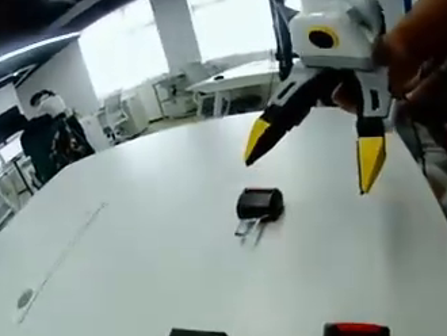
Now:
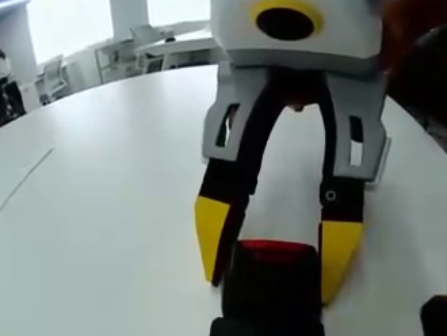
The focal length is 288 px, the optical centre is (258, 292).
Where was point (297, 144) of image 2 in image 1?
[283, 194]
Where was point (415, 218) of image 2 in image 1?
[361, 251]
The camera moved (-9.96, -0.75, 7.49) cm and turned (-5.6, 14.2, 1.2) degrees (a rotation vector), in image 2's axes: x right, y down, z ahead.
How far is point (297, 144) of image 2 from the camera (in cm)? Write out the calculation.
In image 1: (283, 194)
Lens distortion: too large to triangulate
Estimated depth ≈ 27.3 cm
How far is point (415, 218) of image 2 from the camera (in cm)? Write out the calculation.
In image 1: (361, 251)
Lens distortion: too large to triangulate
Estimated depth ≈ 21.2 cm
